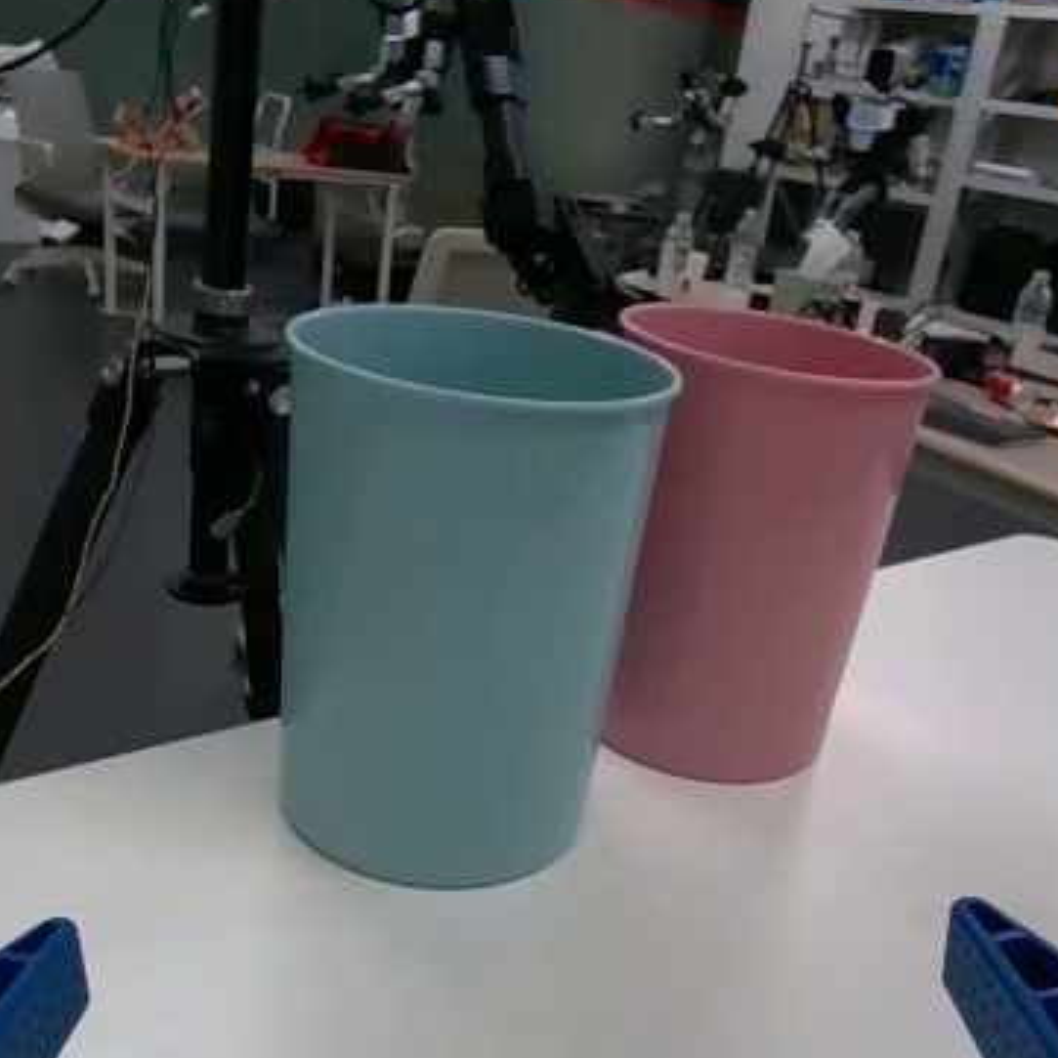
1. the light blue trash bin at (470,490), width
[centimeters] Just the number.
14.1
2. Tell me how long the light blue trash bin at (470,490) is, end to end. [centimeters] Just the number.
26.6
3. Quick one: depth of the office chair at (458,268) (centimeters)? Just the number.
195.5
